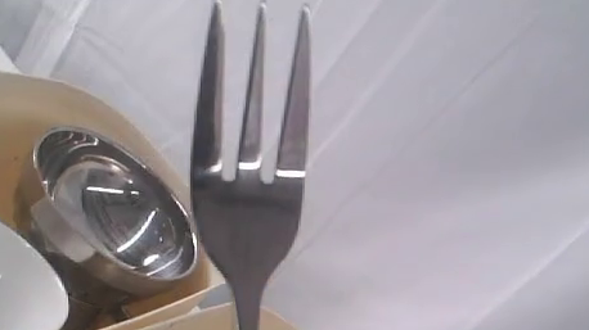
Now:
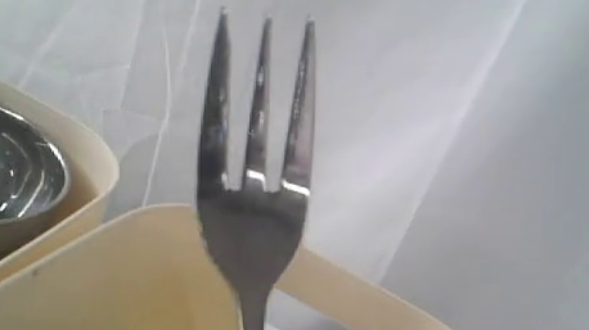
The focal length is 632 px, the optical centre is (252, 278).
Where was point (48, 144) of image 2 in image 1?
[192, 234]
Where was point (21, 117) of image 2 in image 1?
[182, 207]
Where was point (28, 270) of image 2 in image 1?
[166, 322]
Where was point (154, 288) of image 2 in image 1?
out of view
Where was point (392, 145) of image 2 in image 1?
[424, 322]
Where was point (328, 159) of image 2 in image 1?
[371, 309]
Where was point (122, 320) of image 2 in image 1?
out of view
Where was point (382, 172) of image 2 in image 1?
out of view
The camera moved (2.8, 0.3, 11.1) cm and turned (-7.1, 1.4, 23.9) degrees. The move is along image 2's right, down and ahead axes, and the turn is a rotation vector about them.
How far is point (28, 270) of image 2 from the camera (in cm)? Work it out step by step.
In image 1: (166, 322)
Lens distortion: small
Corrected for the turn = (166, 322) rotated by (7.1, -1.4, -23.9) degrees = (160, 280)
Shift in x = 160 − 28 = 132 px
Pixels from centre = 160 − 252 = -92 px
Depth = (focal length × move right − pixels from centre × move ahead) ÷ shift = (632 × 2.8 − (-92) × 11.1) ÷ 132 = (1769.6 − (-1021.2)) ÷ 132 = 2790.8 ÷ 132 = 21.1 cm
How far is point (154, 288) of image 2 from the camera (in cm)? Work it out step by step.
In image 1: out of view, so can't triangulate
Depth by eye ≈ 29.6 cm
